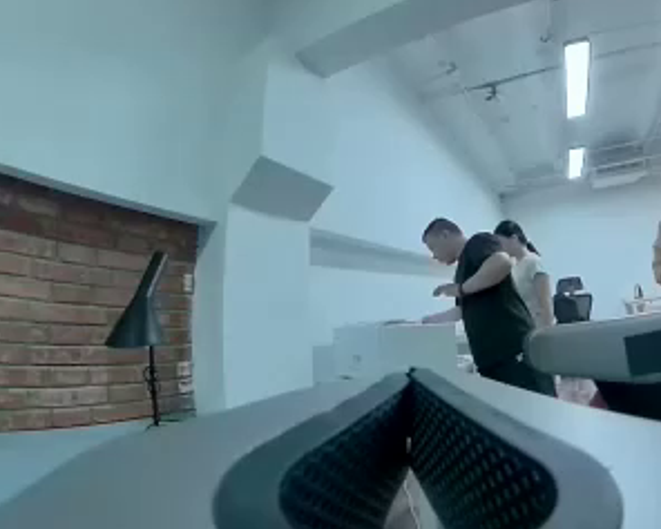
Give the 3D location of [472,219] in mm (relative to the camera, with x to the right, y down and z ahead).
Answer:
(1687, -513, 3754)

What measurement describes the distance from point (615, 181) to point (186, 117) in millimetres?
5721

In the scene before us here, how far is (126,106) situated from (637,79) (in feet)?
14.51

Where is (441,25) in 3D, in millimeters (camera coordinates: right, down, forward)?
(372, -872, 986)

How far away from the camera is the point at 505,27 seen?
1.95 m

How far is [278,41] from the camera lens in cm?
113.5

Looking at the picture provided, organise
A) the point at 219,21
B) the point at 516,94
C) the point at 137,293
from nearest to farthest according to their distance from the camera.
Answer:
the point at 137,293 < the point at 219,21 < the point at 516,94

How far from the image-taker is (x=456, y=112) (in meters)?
3.03

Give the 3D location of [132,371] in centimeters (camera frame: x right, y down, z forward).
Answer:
(-62.2, 34.3, 102.7)

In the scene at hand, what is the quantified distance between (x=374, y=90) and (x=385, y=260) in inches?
47.53

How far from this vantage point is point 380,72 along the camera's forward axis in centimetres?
222.8

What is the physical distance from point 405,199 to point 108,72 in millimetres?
1911

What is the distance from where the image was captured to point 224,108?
3.906 ft

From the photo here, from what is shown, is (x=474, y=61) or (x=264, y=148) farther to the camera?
(x=474, y=61)

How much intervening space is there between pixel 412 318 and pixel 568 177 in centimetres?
360.1

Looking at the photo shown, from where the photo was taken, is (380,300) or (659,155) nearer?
(380,300)

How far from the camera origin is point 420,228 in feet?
8.16

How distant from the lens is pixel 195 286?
1.22 metres

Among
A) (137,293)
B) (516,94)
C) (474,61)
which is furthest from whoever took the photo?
(516,94)

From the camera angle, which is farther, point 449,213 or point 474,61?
point 449,213

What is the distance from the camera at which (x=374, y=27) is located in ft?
3.40

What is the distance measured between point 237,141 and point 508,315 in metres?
1.32

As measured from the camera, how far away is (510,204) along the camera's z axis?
499.1 cm
